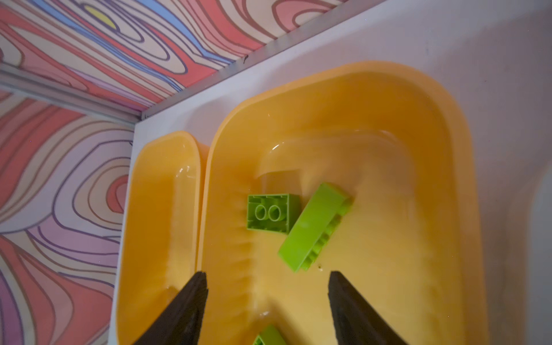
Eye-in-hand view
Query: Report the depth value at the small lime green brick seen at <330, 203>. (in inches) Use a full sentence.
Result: The estimated depth of the small lime green brick seen at <330, 203> from the camera is 5.2 in.
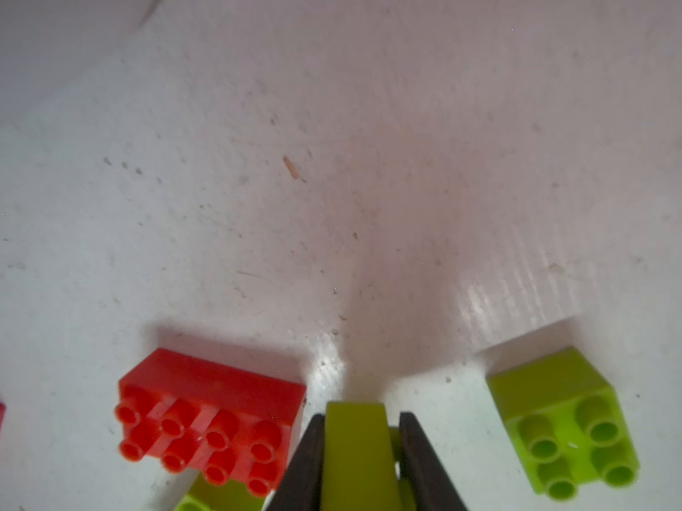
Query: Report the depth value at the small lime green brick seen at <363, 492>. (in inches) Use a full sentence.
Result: The estimated depth of the small lime green brick seen at <363, 492> from the camera is 2.8 in.
